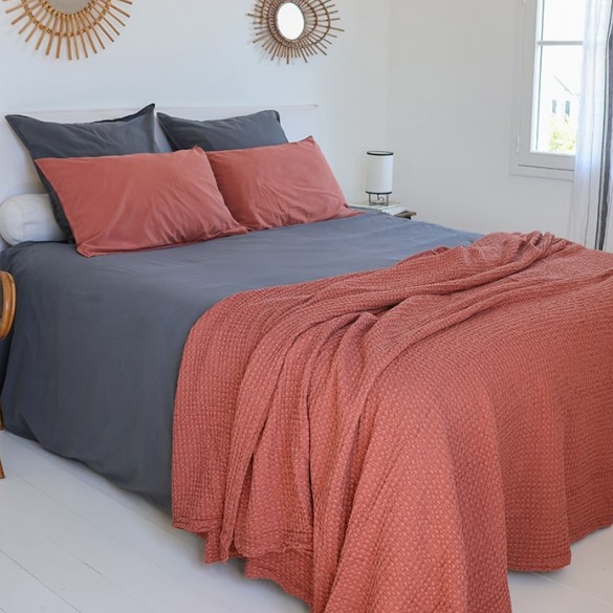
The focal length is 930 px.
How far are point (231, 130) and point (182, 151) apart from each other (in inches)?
17.8

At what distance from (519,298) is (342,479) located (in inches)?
32.6

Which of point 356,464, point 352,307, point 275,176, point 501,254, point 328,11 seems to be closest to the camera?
point 356,464

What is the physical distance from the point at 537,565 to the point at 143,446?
1.12 m

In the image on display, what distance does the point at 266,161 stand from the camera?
3808 mm

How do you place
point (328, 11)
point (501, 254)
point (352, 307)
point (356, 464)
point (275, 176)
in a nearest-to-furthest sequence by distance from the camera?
point (356, 464) < point (352, 307) < point (501, 254) < point (275, 176) < point (328, 11)

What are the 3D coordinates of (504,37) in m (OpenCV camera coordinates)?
(0.99, -1.35, 4.64)

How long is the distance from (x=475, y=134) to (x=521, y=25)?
600 mm

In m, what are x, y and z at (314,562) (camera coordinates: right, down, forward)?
(0.02, 0.58, 2.11)

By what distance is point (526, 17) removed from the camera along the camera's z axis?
4.53 meters

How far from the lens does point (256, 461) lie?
222 cm

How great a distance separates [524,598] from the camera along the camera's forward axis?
7.59ft

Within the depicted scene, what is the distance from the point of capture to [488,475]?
2046 millimetres

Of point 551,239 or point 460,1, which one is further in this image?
point 460,1

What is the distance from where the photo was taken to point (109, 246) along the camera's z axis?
3209mm

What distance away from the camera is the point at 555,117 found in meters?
4.57

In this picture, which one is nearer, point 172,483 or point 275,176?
point 172,483

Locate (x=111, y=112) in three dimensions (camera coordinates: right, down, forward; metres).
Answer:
(-0.80, -0.79, 3.77)

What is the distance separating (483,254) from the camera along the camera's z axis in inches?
117

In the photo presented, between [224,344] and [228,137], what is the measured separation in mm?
1715

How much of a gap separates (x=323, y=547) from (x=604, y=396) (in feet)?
3.04

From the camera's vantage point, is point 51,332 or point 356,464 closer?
point 356,464

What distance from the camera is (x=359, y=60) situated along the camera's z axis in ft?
16.3
